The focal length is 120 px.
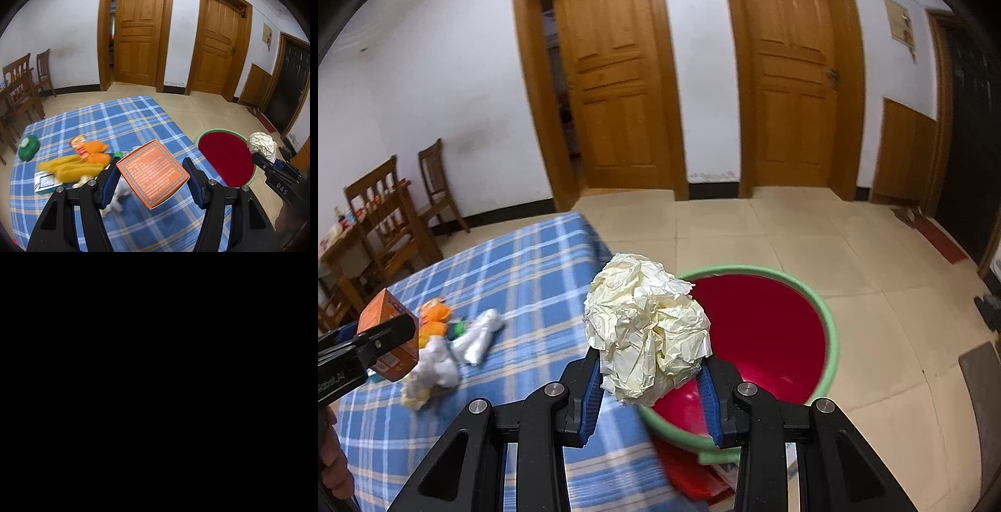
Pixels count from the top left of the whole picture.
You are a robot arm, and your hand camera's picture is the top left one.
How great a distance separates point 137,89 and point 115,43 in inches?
35.52

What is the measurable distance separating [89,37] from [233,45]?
7.465ft

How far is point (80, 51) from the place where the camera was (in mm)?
1221

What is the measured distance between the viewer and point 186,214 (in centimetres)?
16.4

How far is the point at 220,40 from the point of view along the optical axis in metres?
1.318

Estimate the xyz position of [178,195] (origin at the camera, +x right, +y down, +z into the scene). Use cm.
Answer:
(4.6, 12.4, 19.2)

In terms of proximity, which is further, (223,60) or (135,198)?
(223,60)

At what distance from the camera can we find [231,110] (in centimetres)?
161.1

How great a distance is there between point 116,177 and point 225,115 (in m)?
1.784

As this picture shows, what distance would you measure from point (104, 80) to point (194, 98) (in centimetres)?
141.6

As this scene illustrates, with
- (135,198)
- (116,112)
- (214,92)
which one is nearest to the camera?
(135,198)

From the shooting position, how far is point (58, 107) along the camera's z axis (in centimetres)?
131.7

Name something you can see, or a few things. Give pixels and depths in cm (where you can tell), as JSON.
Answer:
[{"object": "blue-and-white plaid cloth", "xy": [123, 120], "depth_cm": 34.2}, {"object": "flat orange printed cardboard box", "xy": [152, 172], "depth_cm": 8.9}, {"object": "teal-and-white flat carton", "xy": [45, 183]}, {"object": "dark doorway", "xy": [290, 93]}, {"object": "green flower-shaped squashy toy", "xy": [28, 147]}, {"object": "orange crumpled wrapper", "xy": [78, 146], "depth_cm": 23.0}]

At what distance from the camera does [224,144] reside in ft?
1.347

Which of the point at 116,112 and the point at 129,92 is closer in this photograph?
the point at 116,112

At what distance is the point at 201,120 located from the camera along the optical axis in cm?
132.1

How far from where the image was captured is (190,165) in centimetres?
9.6

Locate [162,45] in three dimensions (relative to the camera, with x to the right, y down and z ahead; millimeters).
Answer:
(116, -1086, 1301)
